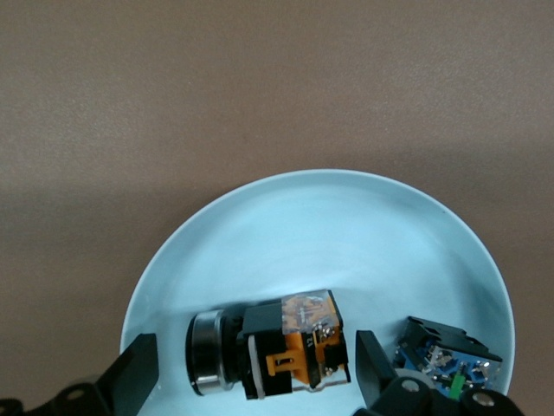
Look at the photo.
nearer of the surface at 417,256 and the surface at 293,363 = the surface at 293,363
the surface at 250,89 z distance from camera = 6.1 in
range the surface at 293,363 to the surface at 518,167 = 5.7 in
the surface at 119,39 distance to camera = 5.9 in
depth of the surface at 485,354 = 6.0 in
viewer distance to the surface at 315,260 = 6.6 in
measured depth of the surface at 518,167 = 6.5 in
